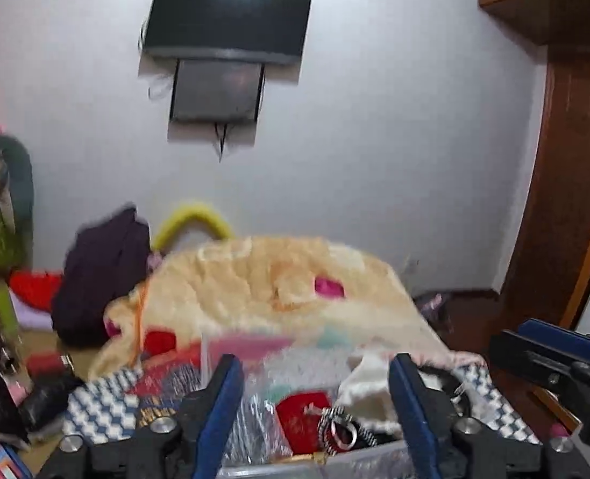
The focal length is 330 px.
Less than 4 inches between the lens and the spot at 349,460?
No.
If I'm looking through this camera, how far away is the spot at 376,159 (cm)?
169.8
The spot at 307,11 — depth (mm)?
1307
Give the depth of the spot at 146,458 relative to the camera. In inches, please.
2.4
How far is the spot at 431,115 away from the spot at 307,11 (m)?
0.895
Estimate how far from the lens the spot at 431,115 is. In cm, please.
168.4
